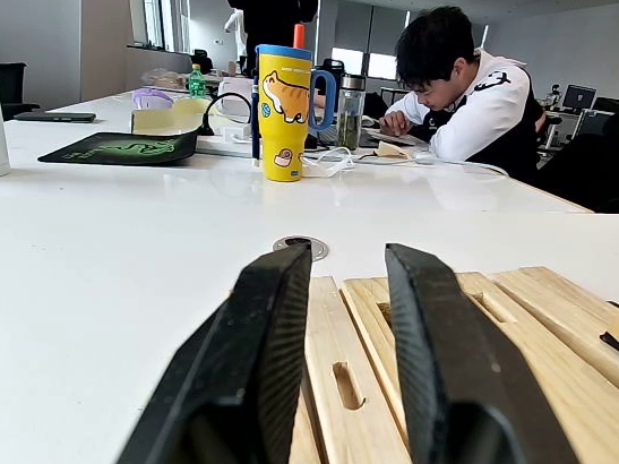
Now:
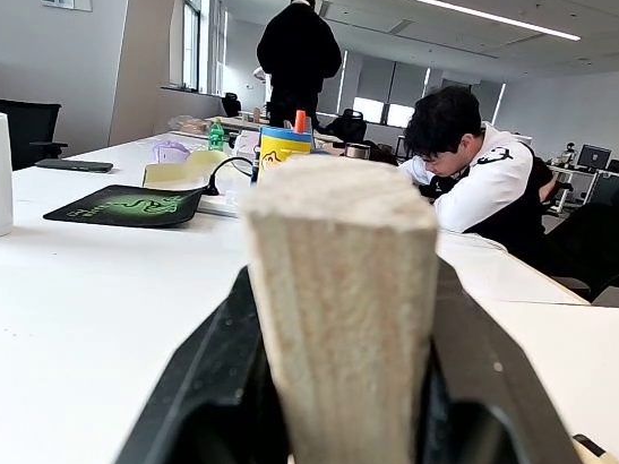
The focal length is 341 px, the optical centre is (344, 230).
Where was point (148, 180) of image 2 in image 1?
[137, 126]
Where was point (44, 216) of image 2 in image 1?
[39, 159]
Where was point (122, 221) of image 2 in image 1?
[121, 161]
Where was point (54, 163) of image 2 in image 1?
[34, 115]
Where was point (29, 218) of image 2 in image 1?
[25, 161]
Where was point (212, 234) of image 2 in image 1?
[215, 171]
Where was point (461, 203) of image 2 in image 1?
[460, 131]
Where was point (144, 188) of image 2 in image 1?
[134, 134]
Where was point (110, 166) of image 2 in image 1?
[93, 117]
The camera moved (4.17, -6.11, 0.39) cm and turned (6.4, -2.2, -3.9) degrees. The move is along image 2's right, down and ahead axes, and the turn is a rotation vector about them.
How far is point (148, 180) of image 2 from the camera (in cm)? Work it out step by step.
In image 1: (137, 126)
Lens distortion: small
With the camera's turn undone = (137, 126) rotated by (-6.4, 2.2, 3.9) degrees = (166, 156)
Disparity in y = 156 − 180 = -24 px
Pixels from centre = 156 − 230 = -74 px
Depth = (focal length × move down − pixels from centre × move ahead) / disparity = (341 × (-6.11) − (-74) × 0.39) / (-24) = (-2083.51 − (-28.86)) / (-24) = -2054.65 / (-24) = 85.6 cm
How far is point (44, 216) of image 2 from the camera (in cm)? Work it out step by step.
In image 1: (39, 159)
Lens distortion: small
With the camera's turn undone = (39, 159) rotated by (-6.4, 2.2, 3.9) degrees = (71, 181)
Disparity in y = 181 − 216 = -35 px
Pixels from centre = 181 − 230 = -49 px
Depth = (focal length × move down − pixels from centre × move ahead) / disparity = (341 × (-6.11) − (-49) × 0.39) / (-35) = (-2083.51 − (-19.11)) / (-35) = -2064.4 / (-35) = 59.0 cm
